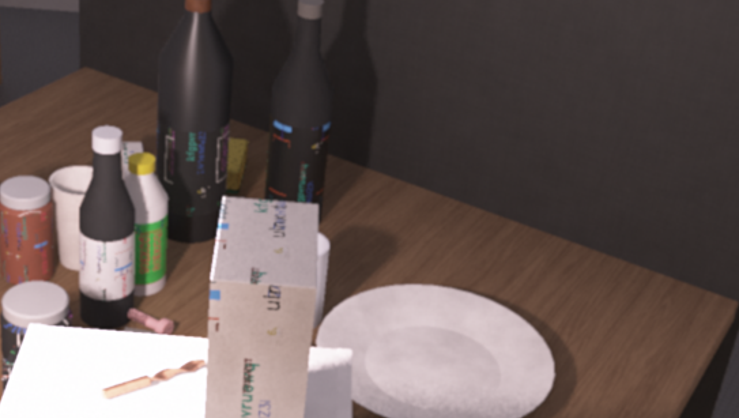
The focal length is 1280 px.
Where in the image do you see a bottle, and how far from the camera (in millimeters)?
(301, 116), 1554 millimeters

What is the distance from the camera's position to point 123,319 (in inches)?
56.00

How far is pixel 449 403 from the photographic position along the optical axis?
4.478 ft

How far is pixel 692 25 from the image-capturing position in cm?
149.5

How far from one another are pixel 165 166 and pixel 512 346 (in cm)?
46.9

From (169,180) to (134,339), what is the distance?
576 mm

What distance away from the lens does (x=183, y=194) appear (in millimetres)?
1553

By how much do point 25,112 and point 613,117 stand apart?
0.84m

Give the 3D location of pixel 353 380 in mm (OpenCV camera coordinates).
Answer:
(-18, 184, 1367)

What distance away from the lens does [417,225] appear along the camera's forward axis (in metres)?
1.69

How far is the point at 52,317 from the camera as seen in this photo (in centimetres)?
118.9

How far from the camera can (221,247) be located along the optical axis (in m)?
0.81

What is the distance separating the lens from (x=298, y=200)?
5.296ft

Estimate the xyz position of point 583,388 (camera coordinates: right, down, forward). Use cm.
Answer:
(23.7, 19.9, 142.0)
